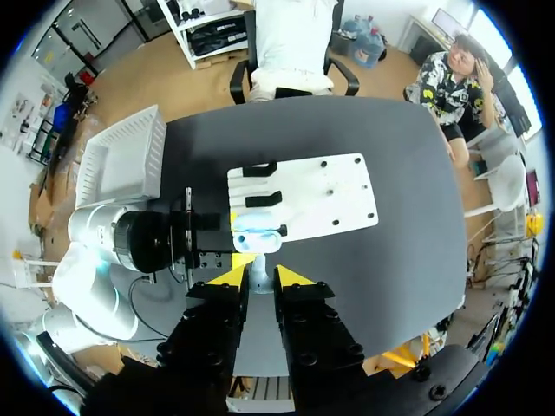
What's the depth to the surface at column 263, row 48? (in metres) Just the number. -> 0.644
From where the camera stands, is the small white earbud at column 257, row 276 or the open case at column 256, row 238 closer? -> small white earbud
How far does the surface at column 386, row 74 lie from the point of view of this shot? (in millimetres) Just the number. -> 1303
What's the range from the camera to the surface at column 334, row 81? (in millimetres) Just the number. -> 1312
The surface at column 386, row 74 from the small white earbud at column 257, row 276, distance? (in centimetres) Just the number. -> 227.3
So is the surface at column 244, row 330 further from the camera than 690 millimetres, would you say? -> nope
